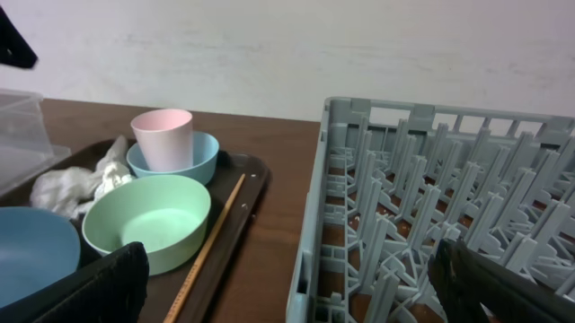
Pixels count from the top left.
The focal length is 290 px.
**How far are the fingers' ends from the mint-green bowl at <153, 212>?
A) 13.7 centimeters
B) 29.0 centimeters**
B

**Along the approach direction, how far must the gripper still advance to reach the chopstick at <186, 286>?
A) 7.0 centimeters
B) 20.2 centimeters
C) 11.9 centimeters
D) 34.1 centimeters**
C

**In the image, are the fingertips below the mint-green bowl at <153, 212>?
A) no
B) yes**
B

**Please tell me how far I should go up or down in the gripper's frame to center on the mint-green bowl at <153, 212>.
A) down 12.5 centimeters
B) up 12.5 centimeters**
A

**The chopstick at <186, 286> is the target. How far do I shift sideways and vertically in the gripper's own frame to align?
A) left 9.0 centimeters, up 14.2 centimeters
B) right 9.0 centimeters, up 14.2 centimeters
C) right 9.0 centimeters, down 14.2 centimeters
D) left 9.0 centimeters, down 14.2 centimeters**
D

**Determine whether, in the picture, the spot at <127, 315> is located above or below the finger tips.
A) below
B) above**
A

